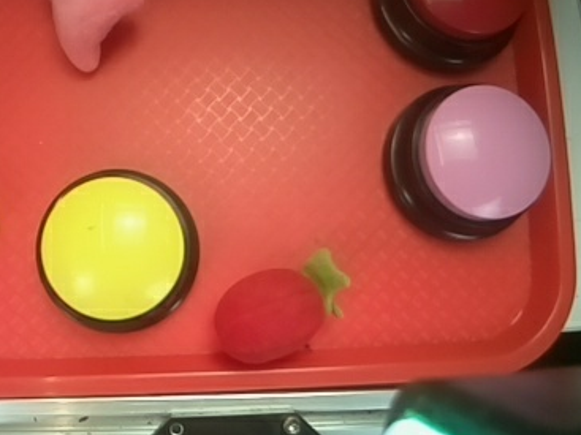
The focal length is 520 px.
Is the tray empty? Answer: No, it holds several objects
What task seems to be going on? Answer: Possibly handling objects on a tray
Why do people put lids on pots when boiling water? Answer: A lid traps heat, so the water boils sooner.
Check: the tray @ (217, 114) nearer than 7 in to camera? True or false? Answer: False.
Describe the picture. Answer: A red-orange tray holds yellow, pink and red round buttons with dark bases, a red item with a green top, and part of a soft-looking pink object.
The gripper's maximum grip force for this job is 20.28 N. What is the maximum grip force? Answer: The maximum grip force is 20.28 N.
